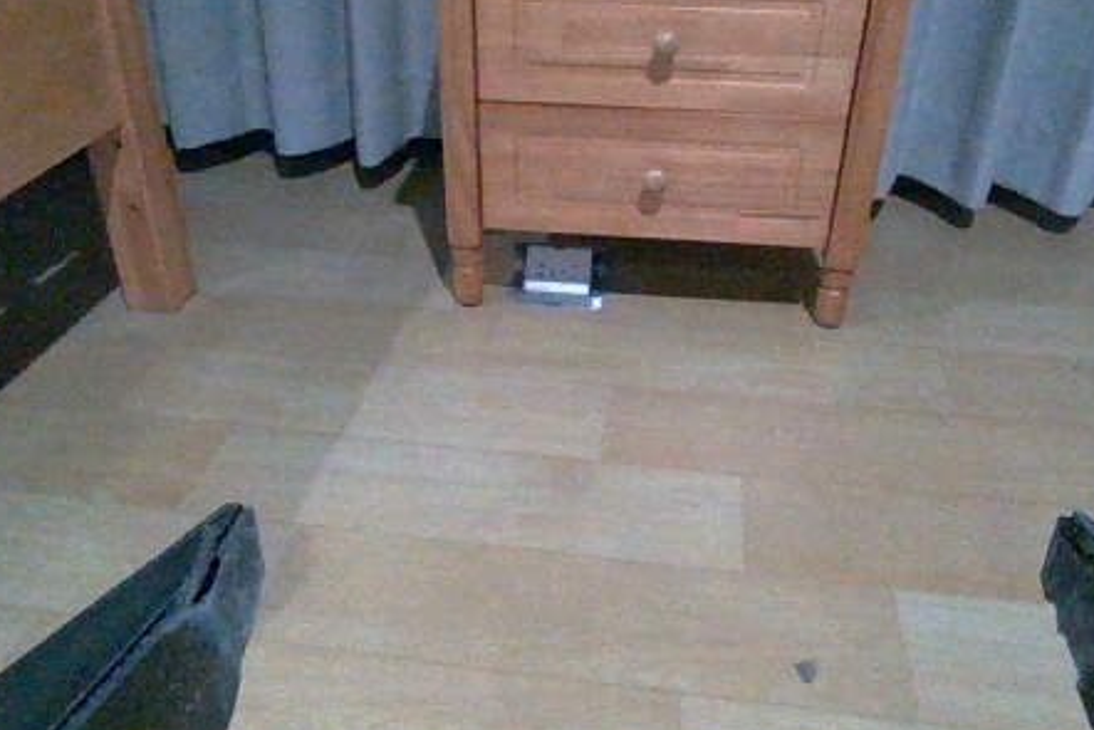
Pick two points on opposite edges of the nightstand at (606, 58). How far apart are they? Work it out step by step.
Real size ≈ 42.8 cm
Edges: (442, 48), (894, 76)
Size in the image = √((894 - 442)² + (76 - 48)²) = 453 px
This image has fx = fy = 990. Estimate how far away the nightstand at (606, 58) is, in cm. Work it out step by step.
Depth = focal length · real size / size in the image = 990 · 42.8 / 453 = 93.5 cm
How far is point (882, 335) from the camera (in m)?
1.10
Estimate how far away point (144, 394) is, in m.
1.00
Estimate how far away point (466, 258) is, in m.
1.08
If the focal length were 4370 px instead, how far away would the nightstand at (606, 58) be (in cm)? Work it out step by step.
Depth = focal length · real size / size in the image = 4370 · 42.8 / 453 = 412.9 cm
